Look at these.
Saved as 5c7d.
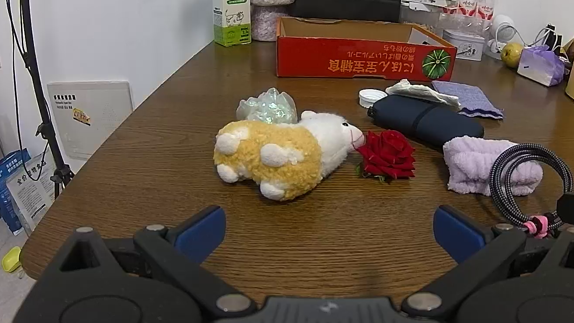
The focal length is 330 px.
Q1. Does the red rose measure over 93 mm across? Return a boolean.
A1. False

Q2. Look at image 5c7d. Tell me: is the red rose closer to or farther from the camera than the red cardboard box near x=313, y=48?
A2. closer

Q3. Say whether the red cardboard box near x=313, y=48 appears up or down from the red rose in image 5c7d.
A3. up

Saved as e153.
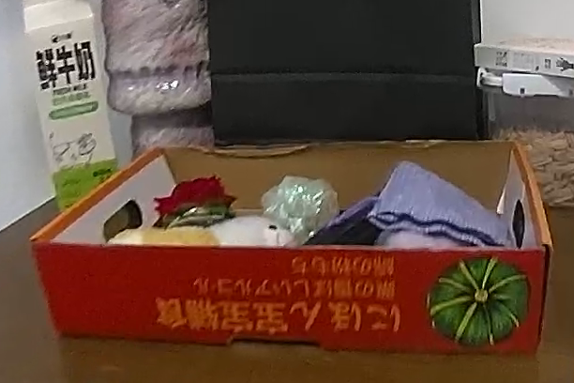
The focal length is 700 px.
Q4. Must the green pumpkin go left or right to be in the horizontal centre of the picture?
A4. left

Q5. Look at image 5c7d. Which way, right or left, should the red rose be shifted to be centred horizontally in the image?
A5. left

